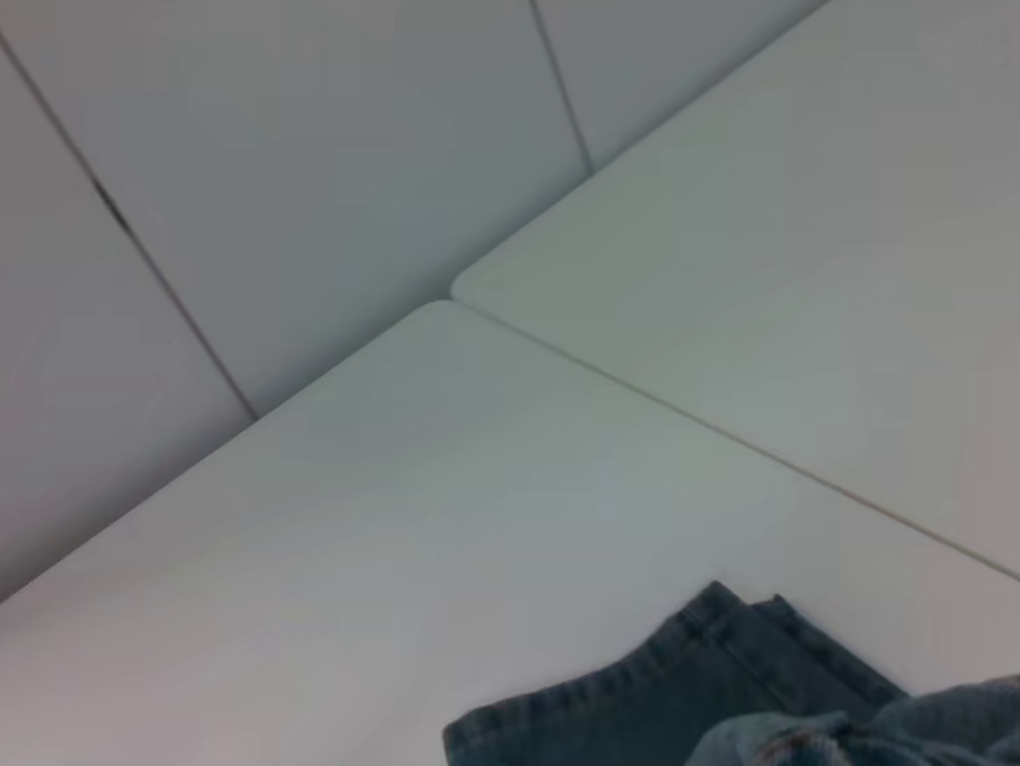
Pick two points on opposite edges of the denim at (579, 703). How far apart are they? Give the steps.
True size ≈ 20.2 cm
Edges: (444, 737), (831, 641)
Size in the image = √((831 − 444)² + (737 − 641)²) = 399 px
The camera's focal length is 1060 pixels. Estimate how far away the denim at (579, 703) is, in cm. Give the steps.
Depth = focal length × true size / size in the image = 1060 × 20.2 / 399 = 53.7 cm
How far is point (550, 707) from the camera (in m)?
0.552
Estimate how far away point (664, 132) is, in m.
1.006
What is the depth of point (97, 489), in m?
0.820
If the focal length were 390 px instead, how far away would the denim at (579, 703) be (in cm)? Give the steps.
Depth = focal length × true size / size in the image = 390 × 20.2 / 399 = 19.7 cm
